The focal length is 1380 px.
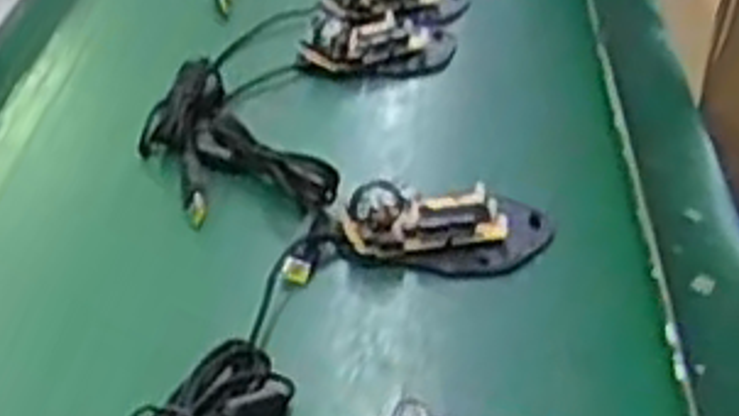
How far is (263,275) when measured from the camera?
26.60 inches

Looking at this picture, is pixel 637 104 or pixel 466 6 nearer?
pixel 637 104

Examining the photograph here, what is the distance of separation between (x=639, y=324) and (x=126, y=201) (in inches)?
10.80

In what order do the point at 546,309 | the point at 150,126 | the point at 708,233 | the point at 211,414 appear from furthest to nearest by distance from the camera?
the point at 150,126 > the point at 708,233 > the point at 546,309 > the point at 211,414

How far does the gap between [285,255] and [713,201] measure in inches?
9.39

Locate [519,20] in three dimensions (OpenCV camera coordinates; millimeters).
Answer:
(103, -128, 940)

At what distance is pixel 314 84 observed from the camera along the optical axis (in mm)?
840

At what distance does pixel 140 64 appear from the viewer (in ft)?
2.800

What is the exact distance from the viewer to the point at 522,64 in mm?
869

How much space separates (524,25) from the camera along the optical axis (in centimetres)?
93.6

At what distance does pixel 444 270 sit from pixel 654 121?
0.698 ft

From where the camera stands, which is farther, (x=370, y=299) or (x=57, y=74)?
(x=57, y=74)

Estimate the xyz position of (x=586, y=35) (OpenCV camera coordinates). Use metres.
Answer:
(0.148, -0.118, 0.938)

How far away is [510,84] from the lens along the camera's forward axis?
2.739 ft

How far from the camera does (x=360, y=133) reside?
798mm

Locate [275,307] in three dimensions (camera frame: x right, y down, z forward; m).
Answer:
(-0.044, 0.046, 0.647)

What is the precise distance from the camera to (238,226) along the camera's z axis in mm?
708

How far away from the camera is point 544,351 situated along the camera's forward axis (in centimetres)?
60.1

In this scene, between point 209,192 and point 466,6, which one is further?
point 466,6

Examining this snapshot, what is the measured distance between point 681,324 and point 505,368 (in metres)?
0.103

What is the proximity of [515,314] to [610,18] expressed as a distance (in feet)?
1.241

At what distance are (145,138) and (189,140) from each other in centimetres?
2.8

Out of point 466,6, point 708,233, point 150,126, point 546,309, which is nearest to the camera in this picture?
point 546,309
